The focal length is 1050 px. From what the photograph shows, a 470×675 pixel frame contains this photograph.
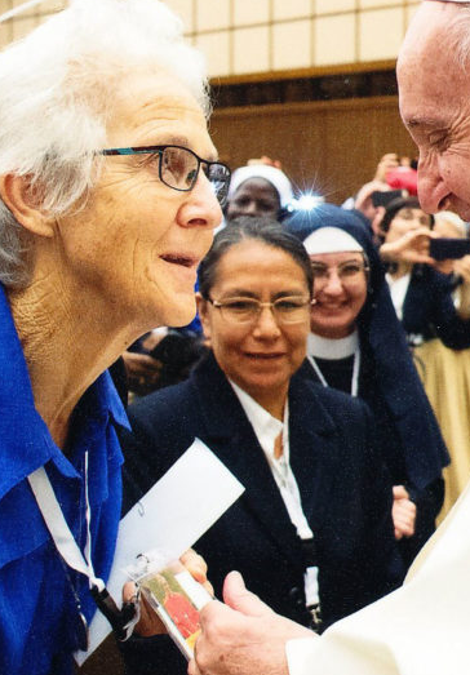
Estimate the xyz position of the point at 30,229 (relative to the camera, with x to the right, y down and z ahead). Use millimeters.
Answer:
(-268, -141, 1402)

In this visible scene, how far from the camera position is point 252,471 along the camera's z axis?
2.25 m

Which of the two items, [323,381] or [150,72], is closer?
[150,72]

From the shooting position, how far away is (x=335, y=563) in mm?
2233

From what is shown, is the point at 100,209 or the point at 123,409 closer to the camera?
the point at 100,209

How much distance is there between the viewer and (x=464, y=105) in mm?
1347

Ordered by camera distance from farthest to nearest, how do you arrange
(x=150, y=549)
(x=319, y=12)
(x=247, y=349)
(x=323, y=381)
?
(x=319, y=12) > (x=323, y=381) > (x=247, y=349) > (x=150, y=549)

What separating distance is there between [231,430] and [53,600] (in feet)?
3.11

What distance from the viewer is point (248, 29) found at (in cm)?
1227

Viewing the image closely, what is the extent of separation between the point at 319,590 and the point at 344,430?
406 mm

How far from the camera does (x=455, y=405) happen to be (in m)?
4.17

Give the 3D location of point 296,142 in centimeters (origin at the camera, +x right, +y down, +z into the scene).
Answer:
(72, -226, 1226)

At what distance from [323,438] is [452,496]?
2.11 m

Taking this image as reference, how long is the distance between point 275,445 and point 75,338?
1.00 meters

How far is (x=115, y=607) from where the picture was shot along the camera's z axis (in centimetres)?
150

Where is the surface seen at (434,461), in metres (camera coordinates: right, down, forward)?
(0.63, 0.39, 3.26)

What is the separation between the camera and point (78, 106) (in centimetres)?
140

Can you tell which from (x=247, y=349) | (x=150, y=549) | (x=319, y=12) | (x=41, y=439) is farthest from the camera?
(x=319, y=12)

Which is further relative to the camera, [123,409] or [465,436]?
[465,436]

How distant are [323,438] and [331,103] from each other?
32.4 ft

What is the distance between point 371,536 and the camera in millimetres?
2363

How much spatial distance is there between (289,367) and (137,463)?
459 mm

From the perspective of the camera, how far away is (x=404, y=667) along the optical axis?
1073mm
